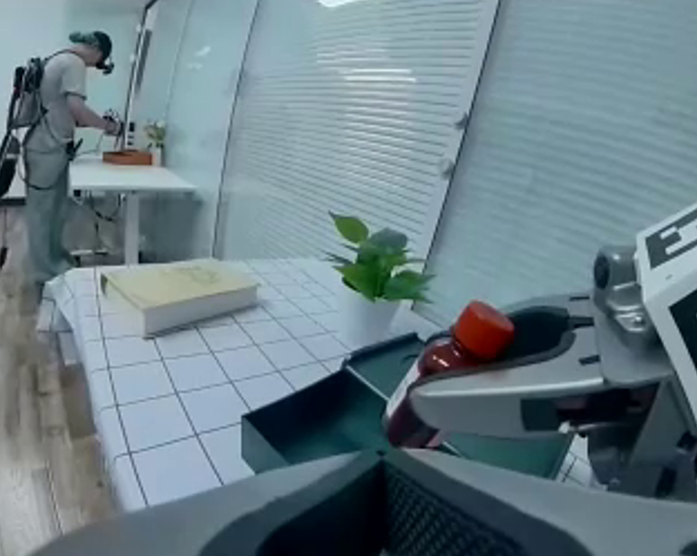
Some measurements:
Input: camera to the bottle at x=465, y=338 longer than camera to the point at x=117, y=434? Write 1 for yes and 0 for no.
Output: 0
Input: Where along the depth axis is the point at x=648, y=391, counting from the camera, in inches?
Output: 4.1 inches
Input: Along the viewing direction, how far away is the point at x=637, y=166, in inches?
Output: 17.2 inches
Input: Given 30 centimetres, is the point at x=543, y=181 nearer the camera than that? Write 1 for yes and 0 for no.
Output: 0
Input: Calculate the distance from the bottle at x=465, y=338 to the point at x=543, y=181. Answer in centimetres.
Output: 52.9 centimetres
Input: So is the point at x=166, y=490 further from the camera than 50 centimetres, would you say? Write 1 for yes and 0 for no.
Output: 0
